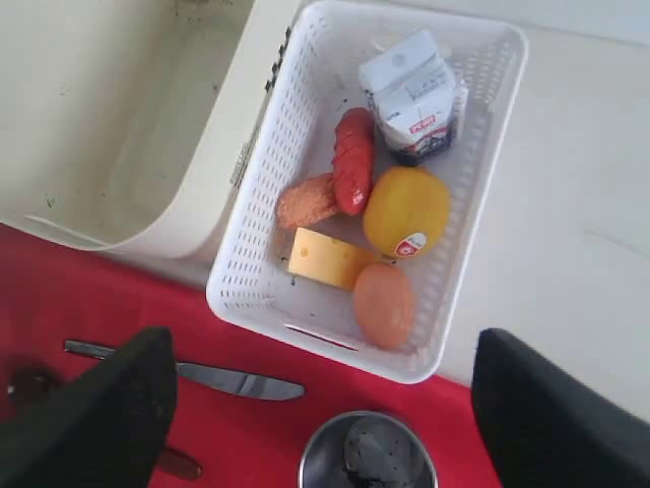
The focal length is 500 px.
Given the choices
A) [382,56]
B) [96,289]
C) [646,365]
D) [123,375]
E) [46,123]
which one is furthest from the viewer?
[96,289]

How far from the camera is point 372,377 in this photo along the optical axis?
1.155 ft

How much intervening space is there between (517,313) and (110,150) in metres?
0.354

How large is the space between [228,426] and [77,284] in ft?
0.578

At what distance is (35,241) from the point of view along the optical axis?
43.9cm

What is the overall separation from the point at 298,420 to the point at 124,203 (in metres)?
0.234

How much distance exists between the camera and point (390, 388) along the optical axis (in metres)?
0.347

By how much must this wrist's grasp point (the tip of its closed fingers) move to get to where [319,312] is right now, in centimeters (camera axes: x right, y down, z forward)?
(-0.2, 3.6, 26.0)

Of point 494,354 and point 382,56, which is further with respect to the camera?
point 382,56

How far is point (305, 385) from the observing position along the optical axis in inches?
14.55

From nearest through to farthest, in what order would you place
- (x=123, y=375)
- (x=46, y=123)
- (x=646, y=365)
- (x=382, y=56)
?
(x=123, y=375) → (x=382, y=56) → (x=646, y=365) → (x=46, y=123)

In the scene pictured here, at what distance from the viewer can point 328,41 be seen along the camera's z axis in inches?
14.15

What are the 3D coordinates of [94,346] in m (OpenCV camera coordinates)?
(-0.188, 0.101, 0.416)

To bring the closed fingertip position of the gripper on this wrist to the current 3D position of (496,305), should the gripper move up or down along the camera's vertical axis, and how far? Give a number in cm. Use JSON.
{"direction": "down", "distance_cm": 2.6}

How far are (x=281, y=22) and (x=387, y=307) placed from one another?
19.7 cm

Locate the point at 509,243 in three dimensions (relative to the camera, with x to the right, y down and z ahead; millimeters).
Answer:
(133, 14, 359)

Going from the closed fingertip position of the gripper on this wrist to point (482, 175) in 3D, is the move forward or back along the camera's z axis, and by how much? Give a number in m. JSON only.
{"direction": "forward", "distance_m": 0.171}

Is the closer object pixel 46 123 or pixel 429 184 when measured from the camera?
pixel 429 184

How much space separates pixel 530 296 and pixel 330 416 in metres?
0.164

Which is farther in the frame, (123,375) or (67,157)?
(67,157)

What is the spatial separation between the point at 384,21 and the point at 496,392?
281mm

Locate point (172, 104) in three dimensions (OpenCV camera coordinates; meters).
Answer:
(-0.134, -0.106, 0.446)

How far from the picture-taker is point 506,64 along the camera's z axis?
0.310 metres

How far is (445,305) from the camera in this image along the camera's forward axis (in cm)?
28.3

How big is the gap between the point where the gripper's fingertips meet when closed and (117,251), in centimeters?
20.6

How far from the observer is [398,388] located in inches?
13.60

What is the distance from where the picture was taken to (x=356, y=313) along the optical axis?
1.124ft
